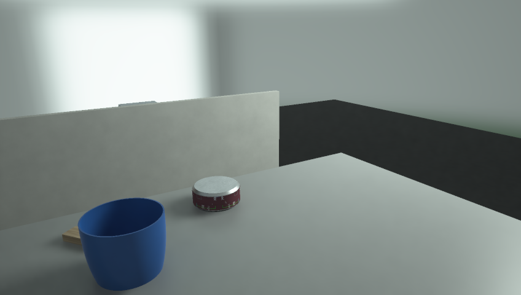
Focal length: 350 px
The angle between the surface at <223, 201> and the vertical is 0°.
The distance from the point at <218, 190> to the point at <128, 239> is 0.224 metres.
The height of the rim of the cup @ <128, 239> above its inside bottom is 0.075 metres.
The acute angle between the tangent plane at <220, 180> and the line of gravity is 90°.
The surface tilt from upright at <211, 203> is 0°.
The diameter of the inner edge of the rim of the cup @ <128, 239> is 0.096 metres.
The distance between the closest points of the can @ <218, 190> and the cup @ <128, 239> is 0.122 metres.
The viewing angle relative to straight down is 72°.
